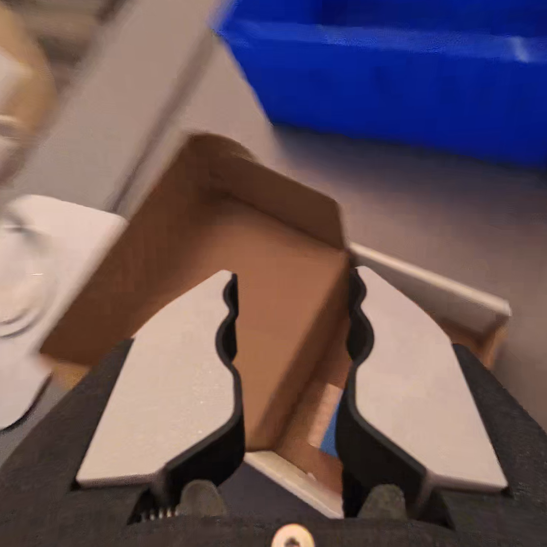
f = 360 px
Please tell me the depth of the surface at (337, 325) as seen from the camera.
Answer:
~27.9 cm.
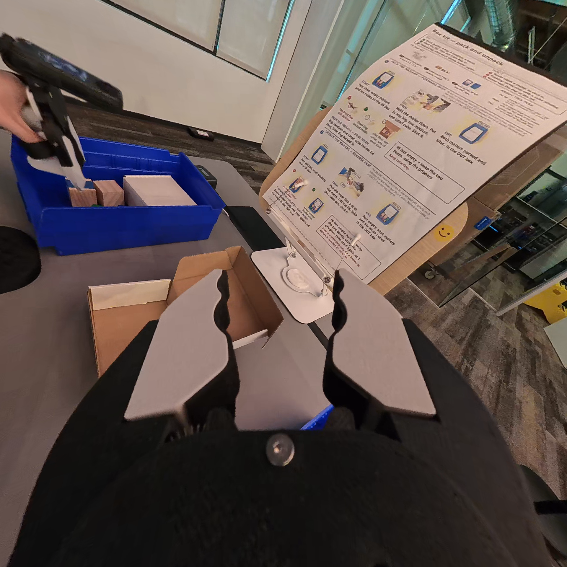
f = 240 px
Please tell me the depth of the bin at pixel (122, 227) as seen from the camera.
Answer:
~40.2 cm.
